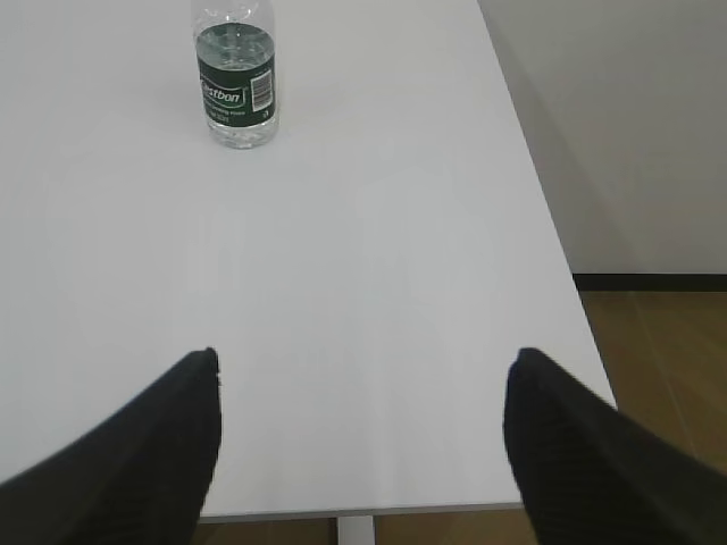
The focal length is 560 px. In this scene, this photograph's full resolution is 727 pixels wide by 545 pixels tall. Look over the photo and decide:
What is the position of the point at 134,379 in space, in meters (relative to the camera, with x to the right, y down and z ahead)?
(-0.136, 0.076, 0.330)

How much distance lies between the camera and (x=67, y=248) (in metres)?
0.380

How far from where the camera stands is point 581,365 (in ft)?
1.193

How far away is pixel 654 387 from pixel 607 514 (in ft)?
4.390

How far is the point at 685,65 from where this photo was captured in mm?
806

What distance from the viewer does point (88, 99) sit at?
47.1cm

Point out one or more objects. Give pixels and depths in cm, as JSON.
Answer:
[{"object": "bottle", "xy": [235, 74], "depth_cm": 39.3}]

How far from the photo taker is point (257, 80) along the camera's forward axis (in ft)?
1.322

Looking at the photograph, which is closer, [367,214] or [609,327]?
[367,214]

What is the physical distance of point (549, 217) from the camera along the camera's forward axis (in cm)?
44.1

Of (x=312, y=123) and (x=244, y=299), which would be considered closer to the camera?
(x=244, y=299)

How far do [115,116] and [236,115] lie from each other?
117 millimetres

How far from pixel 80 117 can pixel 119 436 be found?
0.443 metres

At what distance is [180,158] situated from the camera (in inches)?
17.38

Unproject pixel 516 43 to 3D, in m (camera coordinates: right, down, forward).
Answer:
(0.203, -0.281, 0.760)

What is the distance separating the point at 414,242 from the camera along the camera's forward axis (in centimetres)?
41.2

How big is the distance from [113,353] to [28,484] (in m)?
0.291

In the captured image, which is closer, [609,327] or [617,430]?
[617,430]
